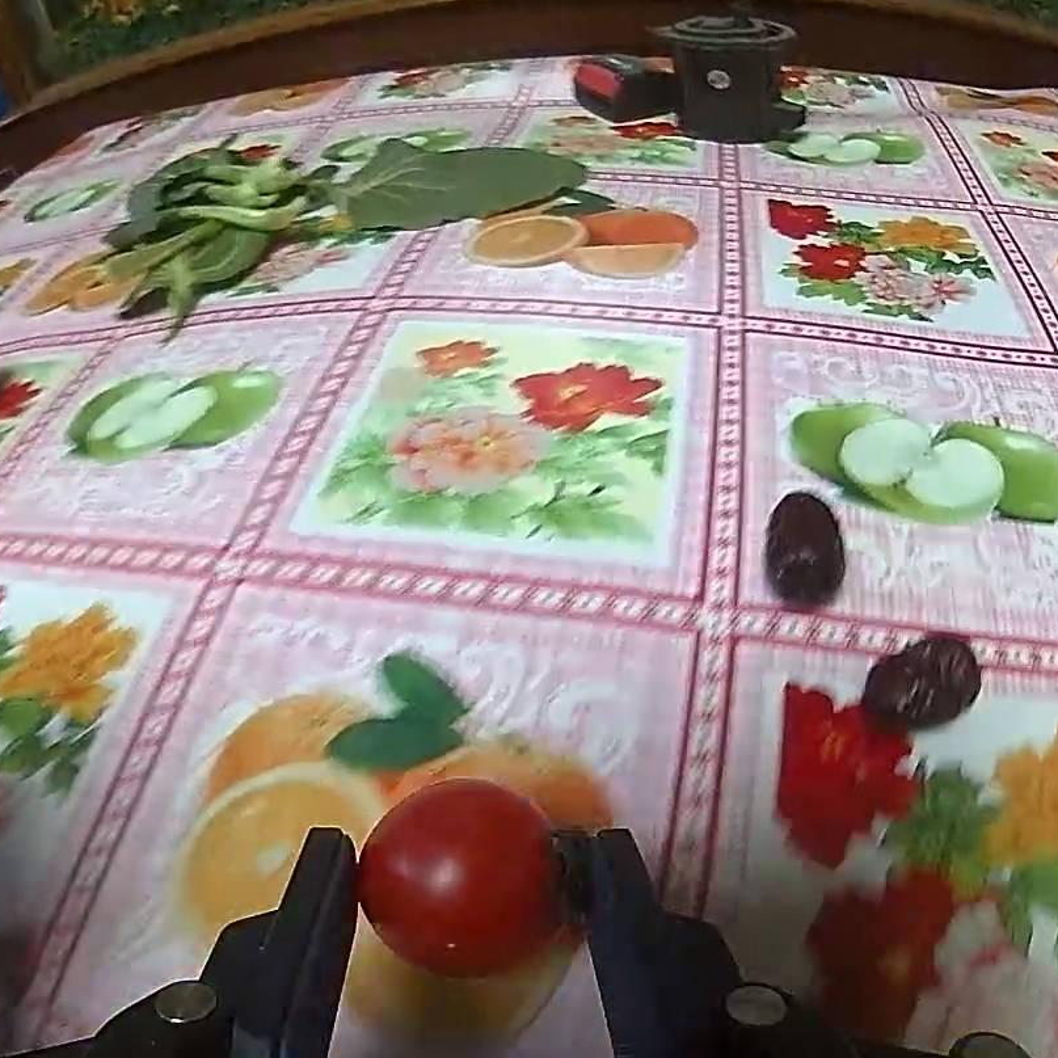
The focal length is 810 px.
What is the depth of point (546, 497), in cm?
20.0
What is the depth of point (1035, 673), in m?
0.15
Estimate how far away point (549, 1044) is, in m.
0.13
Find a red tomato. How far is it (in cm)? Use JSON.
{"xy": [462, 875], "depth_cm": 10.8}
